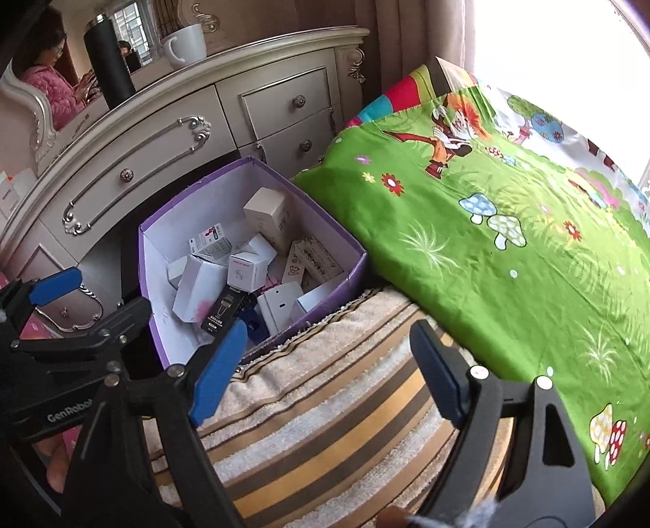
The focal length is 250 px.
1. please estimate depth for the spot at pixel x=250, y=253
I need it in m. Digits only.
0.338
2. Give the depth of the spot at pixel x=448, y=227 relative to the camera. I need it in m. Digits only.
0.258
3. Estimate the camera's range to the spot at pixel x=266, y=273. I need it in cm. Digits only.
36.8
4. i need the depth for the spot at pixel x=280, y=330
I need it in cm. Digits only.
29.8
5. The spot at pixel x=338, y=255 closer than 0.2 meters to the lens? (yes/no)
No
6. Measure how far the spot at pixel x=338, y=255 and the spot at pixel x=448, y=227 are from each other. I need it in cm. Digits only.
14.1
